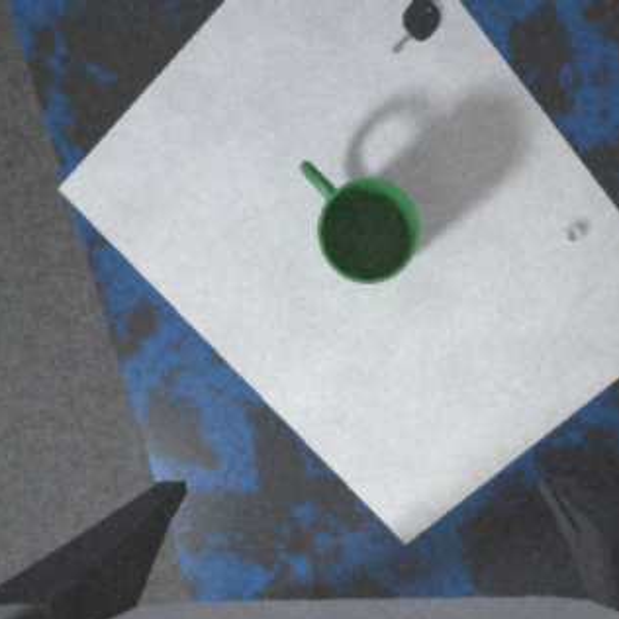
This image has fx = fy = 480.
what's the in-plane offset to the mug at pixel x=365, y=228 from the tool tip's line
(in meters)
right 0.003m, up 0.044m
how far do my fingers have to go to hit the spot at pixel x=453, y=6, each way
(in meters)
right 0.073m, up 0.209m, forward 0.345m
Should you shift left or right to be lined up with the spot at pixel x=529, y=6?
right
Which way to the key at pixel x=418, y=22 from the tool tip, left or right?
right
